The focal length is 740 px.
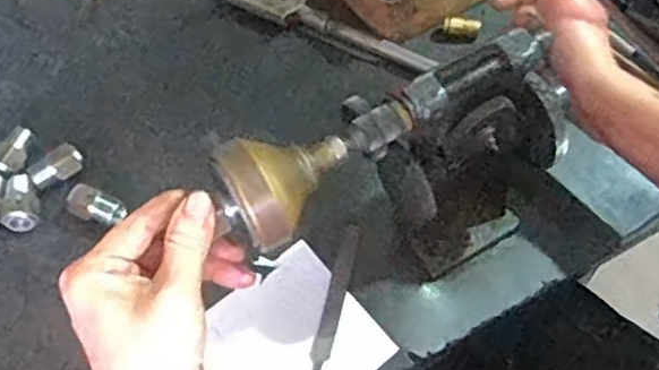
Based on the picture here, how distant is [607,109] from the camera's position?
1.699ft

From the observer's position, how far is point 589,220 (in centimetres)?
57.6

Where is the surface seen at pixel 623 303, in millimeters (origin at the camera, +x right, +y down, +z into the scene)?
(482, 195, 1189)

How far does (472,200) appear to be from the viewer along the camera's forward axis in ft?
1.861

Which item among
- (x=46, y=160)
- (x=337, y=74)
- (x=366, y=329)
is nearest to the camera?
(x=366, y=329)

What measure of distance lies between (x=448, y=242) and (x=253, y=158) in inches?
8.92

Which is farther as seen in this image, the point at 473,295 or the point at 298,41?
the point at 298,41

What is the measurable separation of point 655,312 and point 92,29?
953 millimetres

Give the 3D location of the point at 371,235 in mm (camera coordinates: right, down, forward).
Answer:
(33, 39, 559)

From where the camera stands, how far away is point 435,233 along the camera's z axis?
55.9 centimetres

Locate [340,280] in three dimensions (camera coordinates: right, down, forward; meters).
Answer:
(0.008, 0.070, 0.544)

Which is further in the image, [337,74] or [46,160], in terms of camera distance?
[337,74]

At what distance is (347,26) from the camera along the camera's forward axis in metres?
0.662

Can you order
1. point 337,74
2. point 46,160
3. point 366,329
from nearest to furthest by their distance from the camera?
point 366,329 → point 46,160 → point 337,74

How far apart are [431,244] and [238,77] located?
23.8 centimetres

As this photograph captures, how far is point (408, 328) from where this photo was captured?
1.732 feet

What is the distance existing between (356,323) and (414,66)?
23.9cm

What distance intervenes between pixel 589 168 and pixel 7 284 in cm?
46.1

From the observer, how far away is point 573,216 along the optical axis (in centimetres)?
57.6

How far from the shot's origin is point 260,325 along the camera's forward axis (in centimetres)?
53.1

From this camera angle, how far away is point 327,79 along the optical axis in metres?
0.658

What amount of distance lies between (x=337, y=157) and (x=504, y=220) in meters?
0.212
